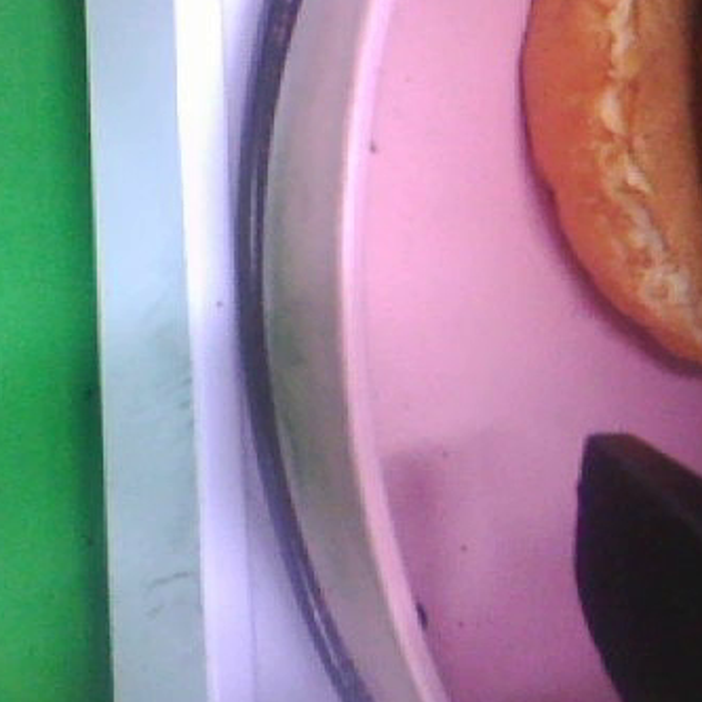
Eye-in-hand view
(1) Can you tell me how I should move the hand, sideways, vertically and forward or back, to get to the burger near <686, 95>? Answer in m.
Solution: 0.070 m to the right, 0.040 m up, 0.071 m forward.
